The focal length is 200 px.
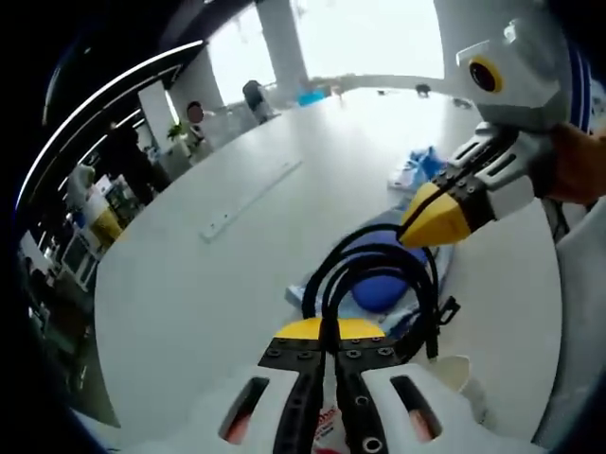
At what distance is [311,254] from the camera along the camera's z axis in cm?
26.6

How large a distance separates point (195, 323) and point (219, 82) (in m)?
4.599

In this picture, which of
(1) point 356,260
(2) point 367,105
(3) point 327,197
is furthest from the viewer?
(2) point 367,105

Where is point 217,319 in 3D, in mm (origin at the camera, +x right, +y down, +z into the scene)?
(-137, 112, 219)

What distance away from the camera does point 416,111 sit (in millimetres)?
704

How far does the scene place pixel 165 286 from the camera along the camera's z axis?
0.274 meters

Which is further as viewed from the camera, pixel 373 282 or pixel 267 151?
pixel 267 151

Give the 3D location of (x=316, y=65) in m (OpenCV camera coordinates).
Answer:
(-0.077, -2.202, 1.963)

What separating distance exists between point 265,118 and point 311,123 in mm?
965

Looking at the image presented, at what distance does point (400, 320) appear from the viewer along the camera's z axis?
174 millimetres

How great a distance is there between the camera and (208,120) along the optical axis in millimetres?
1163

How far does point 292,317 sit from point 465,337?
192mm

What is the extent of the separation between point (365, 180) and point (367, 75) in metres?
2.294

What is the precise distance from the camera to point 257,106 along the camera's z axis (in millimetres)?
1416

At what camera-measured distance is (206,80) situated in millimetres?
2896

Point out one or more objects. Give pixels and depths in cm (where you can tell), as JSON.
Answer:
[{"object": "black cable", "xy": [379, 260]}, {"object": "long white power strip", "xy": [251, 199], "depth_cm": 39.7}, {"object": "clear bag", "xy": [369, 293]}, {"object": "small blue packet", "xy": [417, 170], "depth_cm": 28.4}, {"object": "white table", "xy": [189, 303], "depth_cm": 24.2}]

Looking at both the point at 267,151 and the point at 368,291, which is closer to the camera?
the point at 368,291

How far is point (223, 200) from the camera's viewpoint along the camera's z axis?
42.3cm
